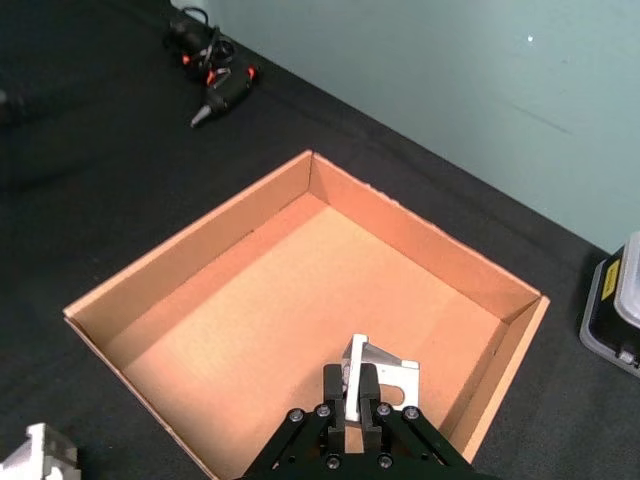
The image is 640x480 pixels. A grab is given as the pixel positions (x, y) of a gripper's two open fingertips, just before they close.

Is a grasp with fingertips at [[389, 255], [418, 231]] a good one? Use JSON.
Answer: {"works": true}

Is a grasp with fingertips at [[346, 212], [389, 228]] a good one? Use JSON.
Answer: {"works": false, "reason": "too_narrow"}

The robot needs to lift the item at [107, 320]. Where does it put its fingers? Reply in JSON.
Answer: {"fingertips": [[472, 316], [559, 336]]}

